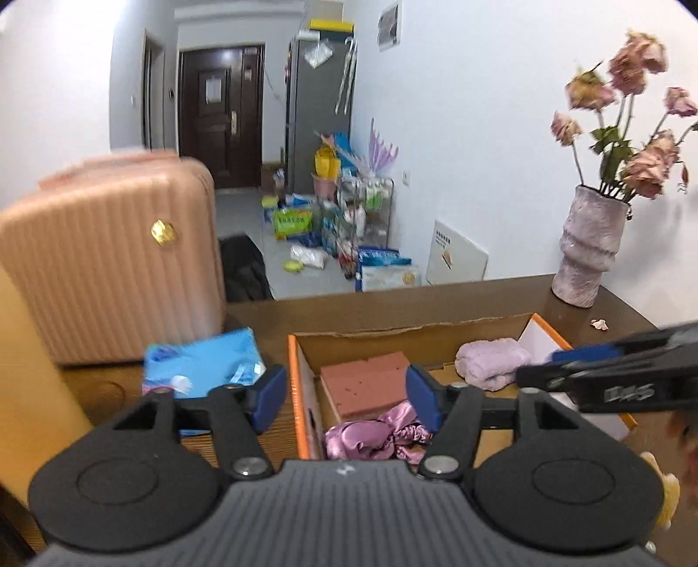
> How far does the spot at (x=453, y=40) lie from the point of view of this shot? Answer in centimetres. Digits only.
110.4
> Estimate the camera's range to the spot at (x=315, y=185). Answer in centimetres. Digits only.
270.0
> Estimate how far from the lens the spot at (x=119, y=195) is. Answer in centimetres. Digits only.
25.9
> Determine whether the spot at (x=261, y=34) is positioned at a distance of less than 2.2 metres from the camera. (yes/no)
No.
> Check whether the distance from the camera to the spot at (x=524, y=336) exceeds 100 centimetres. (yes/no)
No.
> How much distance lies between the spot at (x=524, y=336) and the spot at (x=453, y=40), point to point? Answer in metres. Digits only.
1.414
